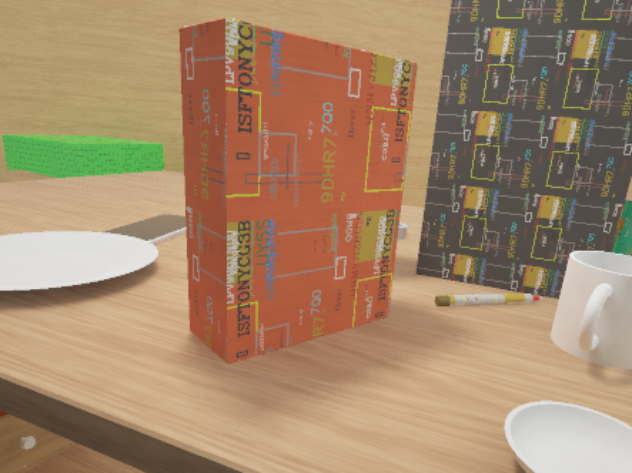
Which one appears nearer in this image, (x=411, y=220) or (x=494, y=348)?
(x=494, y=348)

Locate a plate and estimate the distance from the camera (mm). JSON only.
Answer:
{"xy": [33, 261], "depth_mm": 496}

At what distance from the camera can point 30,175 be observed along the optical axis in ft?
4.207

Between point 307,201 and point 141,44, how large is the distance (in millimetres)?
2553

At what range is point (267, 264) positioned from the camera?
1.037 ft

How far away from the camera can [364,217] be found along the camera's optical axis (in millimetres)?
362

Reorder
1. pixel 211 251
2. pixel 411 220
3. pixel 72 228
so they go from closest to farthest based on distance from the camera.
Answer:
1. pixel 211 251
2. pixel 72 228
3. pixel 411 220

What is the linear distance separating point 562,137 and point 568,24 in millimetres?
103

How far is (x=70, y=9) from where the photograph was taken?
2.441m

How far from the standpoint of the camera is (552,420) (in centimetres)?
24.6

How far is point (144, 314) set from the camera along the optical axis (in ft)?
1.282

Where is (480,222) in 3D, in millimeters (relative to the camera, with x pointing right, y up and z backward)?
(184, 15, -499)

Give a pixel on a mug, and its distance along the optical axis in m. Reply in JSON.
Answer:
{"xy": [621, 312], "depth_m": 0.323}

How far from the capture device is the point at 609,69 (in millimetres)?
426

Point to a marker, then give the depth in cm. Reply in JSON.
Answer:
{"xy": [485, 299], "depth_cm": 44.5}

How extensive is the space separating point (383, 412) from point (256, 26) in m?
0.238

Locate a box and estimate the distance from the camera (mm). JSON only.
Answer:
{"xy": [288, 184], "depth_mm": 312}

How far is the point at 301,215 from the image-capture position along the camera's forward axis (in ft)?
1.064

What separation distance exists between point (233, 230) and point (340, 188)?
0.089 meters

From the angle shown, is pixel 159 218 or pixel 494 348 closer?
pixel 494 348

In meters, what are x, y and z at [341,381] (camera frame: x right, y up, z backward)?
(0.018, -0.098, -0.299)
